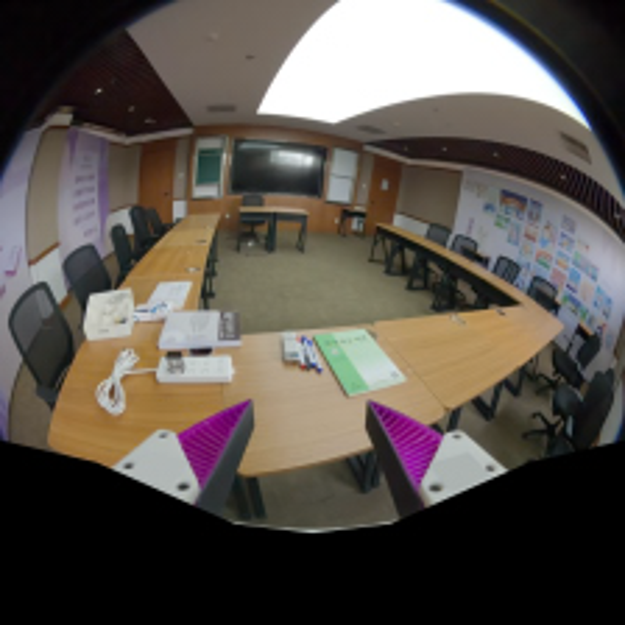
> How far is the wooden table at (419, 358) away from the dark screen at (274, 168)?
Around 552.3 centimeters.
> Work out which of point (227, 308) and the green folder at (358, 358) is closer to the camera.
The green folder at (358, 358).
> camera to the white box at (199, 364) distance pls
Around 62.0 centimeters.
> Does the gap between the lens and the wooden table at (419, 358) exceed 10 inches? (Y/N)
Y.
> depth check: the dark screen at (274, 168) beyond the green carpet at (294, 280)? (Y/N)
Y.
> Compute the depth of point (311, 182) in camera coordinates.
Around 538.2 centimeters.
